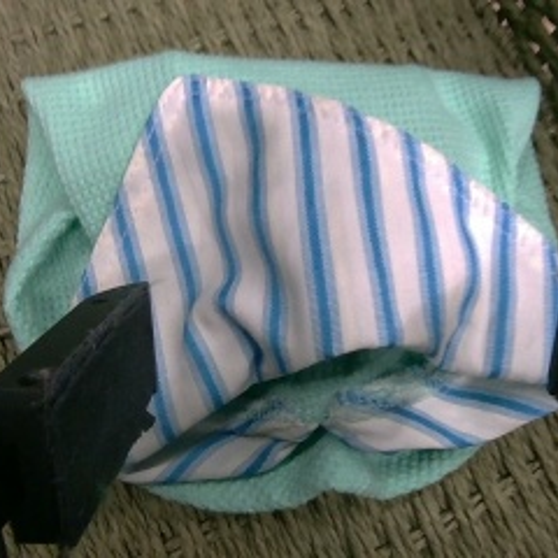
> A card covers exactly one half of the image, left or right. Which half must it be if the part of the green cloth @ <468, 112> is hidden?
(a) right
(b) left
(a)
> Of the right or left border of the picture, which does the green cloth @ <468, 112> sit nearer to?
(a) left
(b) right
(b)
